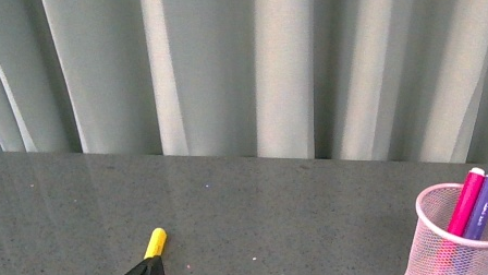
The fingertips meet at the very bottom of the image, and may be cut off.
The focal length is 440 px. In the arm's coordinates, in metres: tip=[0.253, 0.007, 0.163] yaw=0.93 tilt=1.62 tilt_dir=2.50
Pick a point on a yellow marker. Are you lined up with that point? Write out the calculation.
Yellow marker: pixel (158, 238)
Where the gripper would land if lowered straight down: below the image
Error right in the image ≈ -0.150 m
Error up in the image ≈ 0.315 m
Image right, in the arm's axes = (cos(yaw), sin(yaw)) = (cos(0.93), sin(0.93)) = (0.598, 0.802)
Image up, in the arm's axes = (-sin(yaw), cos(yaw)) = (-0.802, 0.598)
Move = error right × image right + error up × image up = -0.150 × (0.598, 0.802) + 0.315 × (-0.802, 0.598) = (-0.342, 0.068) m
New position = tip + move = (0.253, 0.007) + (-0.342, 0.068) = (-0.089, 0.075) m
Distance to move = √((-0.342)² + 0.068²) = 0.349 m
Lined up (within 0.02 m)? 0.349 ≥ 0.02, so no
